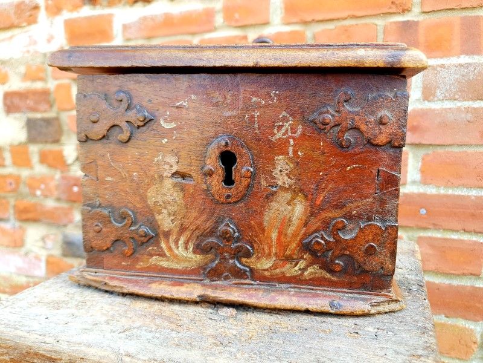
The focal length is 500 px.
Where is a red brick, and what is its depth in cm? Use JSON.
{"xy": [171, 23], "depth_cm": 113.2}
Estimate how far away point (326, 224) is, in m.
0.79
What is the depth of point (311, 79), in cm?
76.7
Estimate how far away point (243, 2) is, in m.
1.08
